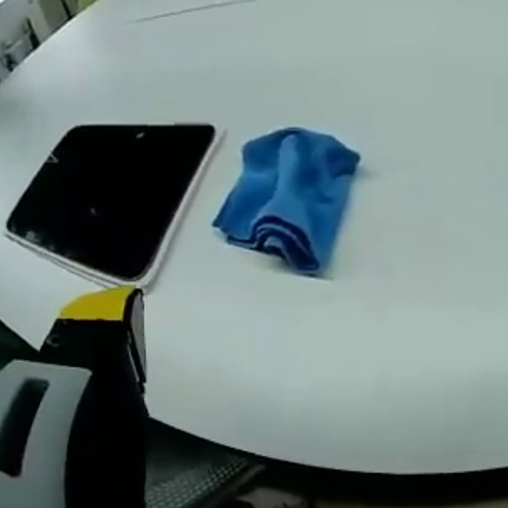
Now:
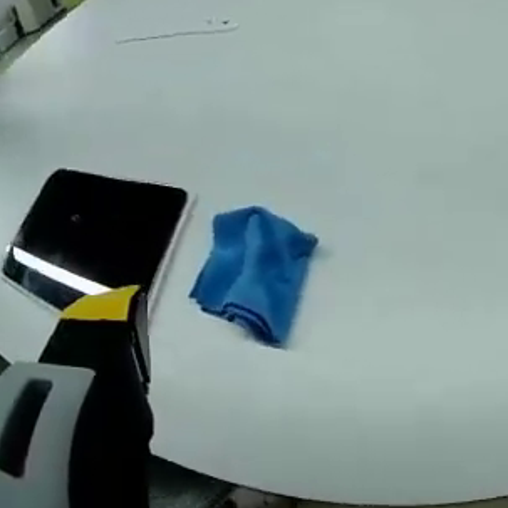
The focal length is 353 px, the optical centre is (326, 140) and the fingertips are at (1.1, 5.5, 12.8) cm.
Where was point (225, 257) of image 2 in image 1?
[256, 180]
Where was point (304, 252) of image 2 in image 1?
[345, 169]
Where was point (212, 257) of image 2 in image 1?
[240, 182]
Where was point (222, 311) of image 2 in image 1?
[251, 237]
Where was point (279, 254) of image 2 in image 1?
[317, 171]
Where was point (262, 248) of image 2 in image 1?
[299, 166]
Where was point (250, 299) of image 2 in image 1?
[288, 211]
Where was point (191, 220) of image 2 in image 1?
[218, 153]
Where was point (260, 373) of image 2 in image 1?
[292, 311]
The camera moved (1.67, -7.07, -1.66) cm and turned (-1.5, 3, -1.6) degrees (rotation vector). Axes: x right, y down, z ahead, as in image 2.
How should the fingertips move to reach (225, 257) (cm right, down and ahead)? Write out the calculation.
Same point in image 1: (256, 180)
Lens distortion: too large to triangulate
Estimated depth ~ 25.7 cm
Right of the camera ~ -7.9 cm
Down from the camera ~ 9.2 cm
Offset = (right, down, depth) - fingertips = (-7.9, 9.2, 25.7) - (1.1, 5.5, 12.8) = (-9.0, 3.7, 12.9) cm
Is that point where the fingertips would close? no
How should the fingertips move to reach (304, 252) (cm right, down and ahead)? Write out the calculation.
Same point in image 1: (345, 169)
Lens distortion: small
With the camera's turn undone = (345, 169) rotated by (1.5, -3, 1.6) degrees = (326, 160)
Shift in y = 160 - 252 = -92 px
Pixels from centre = 160 - 140 = 20 px
Depth = (focal length * move down - pixels from centre * move ahead) / shift = (353 * (-7.07) - 20 * (-1.66)) / (-92) = (-2495.71 - (-33.2)) / (-92) = -2462.51 / (-92) = 26.8 cm
Right of the camera ~ -1.8 cm
Down from the camera ~ 8.9 cm
Offset = (right, down, depth) - fingertips = (-1.8, 8.9, 26.8) - (1.1, 5.5, 12.8) = (-2.9, 3.4, 14.0) cm
Is that point where the fingertips would close? no
